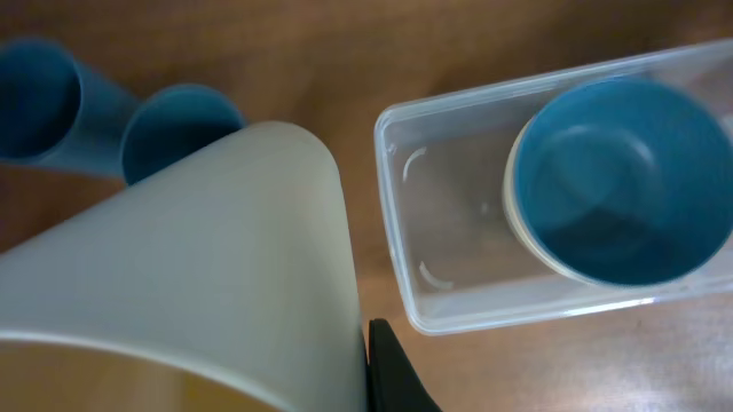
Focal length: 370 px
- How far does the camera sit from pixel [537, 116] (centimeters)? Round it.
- The camera is separated from pixel [537, 116] by 30 cm.
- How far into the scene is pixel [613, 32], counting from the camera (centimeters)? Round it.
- Looking through the camera, pixel [613, 32] is about 39 cm away.
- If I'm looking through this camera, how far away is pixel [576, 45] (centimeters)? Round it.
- The estimated depth of pixel [576, 45] from the camera is 39 cm.
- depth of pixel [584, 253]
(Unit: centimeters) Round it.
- From the lens, pixel [584, 253] is about 34 cm away.
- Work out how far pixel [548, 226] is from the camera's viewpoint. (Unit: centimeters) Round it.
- Relative to the camera, pixel [548, 226] sits at a depth of 35 cm.
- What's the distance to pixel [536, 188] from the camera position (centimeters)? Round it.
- Along the camera's viewing axis, pixel [536, 188] is 36 cm out.
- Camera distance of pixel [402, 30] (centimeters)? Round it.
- From where the picture was taken, pixel [402, 30] is about 41 cm away.
